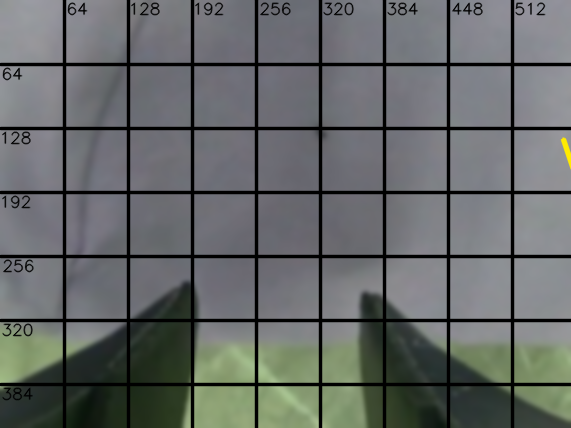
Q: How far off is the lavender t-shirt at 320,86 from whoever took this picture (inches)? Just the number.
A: 5.6
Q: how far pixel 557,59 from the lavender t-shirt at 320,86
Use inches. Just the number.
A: 2.2
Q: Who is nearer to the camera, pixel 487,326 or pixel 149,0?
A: pixel 149,0
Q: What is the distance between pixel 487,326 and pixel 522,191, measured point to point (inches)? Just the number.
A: 1.7
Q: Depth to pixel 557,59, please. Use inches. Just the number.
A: 5.6
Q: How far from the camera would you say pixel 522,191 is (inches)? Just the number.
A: 6.2
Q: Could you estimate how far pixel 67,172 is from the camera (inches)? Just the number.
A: 5.8
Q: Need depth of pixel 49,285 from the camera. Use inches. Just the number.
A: 6.4
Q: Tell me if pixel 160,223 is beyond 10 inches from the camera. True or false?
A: false
